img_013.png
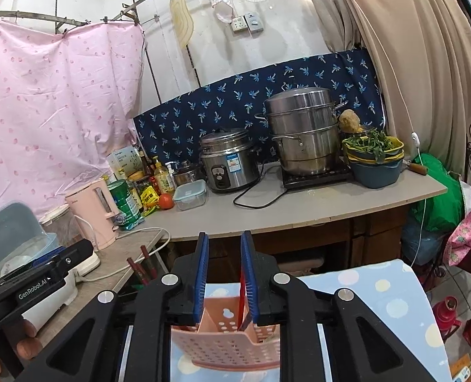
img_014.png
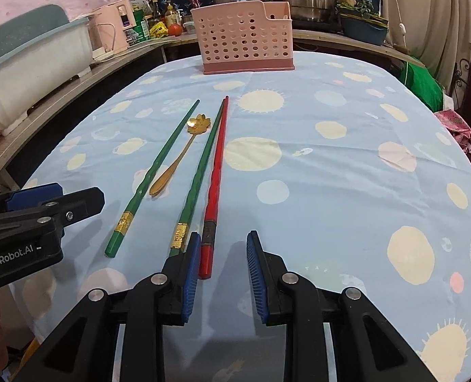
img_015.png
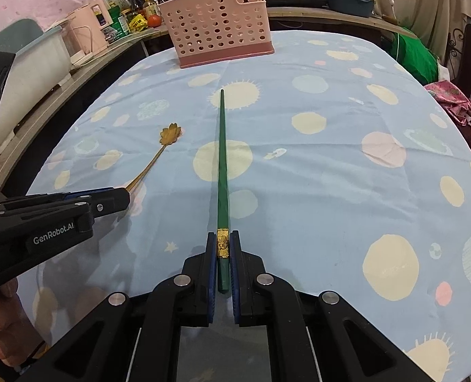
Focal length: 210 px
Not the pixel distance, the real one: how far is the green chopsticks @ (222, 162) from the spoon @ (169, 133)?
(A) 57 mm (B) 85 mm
B
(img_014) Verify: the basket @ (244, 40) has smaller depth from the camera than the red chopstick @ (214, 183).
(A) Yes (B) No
B
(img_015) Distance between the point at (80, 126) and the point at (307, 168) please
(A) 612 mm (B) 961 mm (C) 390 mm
C
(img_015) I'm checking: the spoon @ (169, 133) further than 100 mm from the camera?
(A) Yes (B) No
A
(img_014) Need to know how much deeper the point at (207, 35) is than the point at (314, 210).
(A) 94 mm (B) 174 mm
B
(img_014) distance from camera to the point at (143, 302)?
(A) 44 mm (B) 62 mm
B
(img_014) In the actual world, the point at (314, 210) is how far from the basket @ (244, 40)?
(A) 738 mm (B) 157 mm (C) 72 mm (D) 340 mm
D
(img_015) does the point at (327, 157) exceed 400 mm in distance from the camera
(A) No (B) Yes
A
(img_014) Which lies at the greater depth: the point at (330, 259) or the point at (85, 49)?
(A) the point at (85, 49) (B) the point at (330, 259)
A
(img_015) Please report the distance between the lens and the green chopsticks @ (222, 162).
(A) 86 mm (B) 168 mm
B
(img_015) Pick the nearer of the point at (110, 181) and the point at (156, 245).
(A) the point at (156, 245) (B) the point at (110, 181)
A
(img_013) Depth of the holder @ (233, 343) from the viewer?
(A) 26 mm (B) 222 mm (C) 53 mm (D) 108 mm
B
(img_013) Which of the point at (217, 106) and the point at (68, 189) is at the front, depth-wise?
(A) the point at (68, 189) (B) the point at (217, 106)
A
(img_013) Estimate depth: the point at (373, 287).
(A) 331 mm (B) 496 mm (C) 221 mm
A
